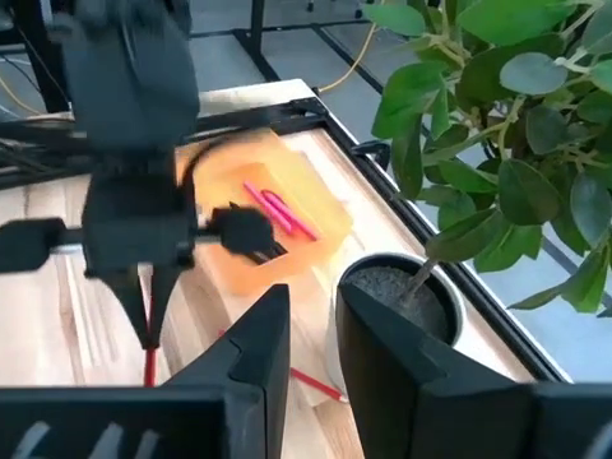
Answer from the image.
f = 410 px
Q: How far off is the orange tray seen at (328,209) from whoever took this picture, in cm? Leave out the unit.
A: 67.9
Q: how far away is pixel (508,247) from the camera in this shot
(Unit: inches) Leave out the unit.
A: 8.7
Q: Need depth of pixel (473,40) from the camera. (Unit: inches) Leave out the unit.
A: 7.8
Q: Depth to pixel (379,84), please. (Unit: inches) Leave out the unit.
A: 105.9
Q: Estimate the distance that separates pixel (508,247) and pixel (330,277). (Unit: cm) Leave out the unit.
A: 38.5
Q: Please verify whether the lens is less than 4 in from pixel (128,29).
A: no
